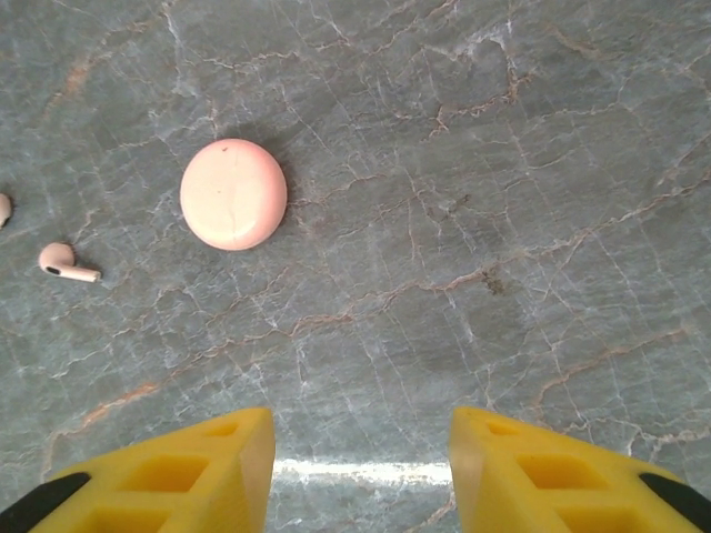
Input: Does the extended centerline of the gripper come within 4.4 centimeters of the closed pink charging case near 234,194? (yes/no)
Output: No
Input: Estimate depth: the closed pink charging case near 234,194. [centimetres]
Output: 18
